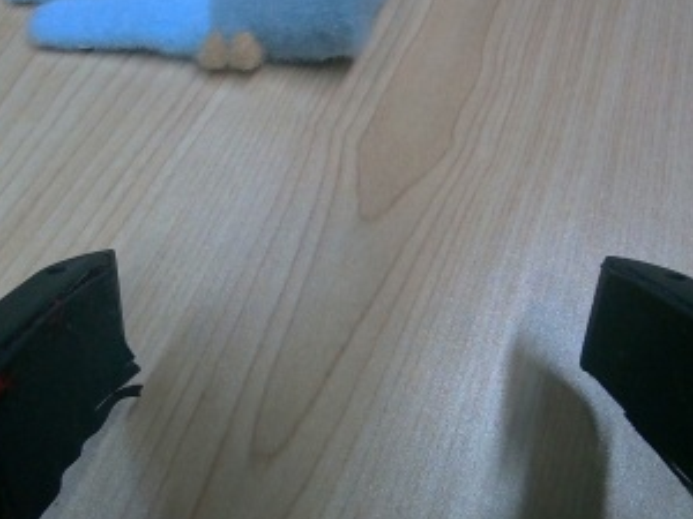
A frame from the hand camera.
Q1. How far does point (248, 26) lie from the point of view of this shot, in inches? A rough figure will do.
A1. about 5 inches

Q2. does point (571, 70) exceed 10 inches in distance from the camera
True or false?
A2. false

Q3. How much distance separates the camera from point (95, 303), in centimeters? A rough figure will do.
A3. about 8 centimeters

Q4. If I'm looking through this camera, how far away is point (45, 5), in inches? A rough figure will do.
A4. about 6 inches

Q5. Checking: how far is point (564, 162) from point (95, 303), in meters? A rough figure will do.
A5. about 0.11 meters

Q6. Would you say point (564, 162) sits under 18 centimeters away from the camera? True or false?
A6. true

